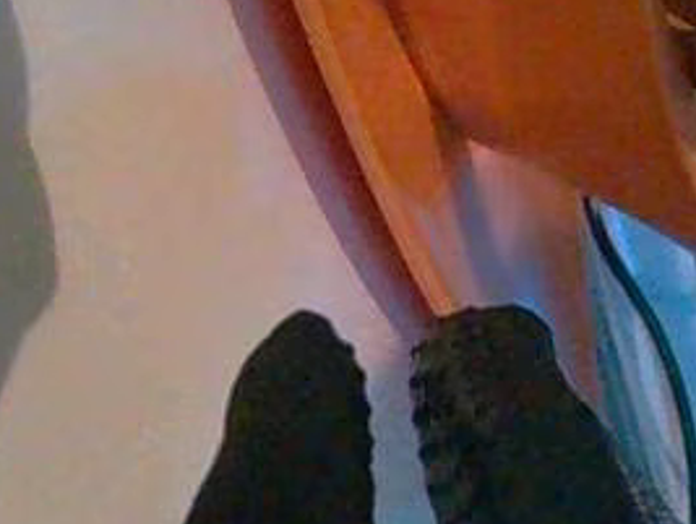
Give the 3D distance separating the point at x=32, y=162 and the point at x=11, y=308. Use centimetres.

1.7 centimetres

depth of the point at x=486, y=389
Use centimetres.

8.2 centimetres

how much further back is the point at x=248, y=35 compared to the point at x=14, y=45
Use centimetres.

4.4 centimetres

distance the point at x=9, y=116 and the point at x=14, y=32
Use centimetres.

1.0 centimetres

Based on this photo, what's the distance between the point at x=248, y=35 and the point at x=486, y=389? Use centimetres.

8.9 centimetres

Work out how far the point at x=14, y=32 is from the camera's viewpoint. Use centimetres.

11.2 centimetres

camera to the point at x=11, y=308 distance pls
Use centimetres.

10.4 centimetres

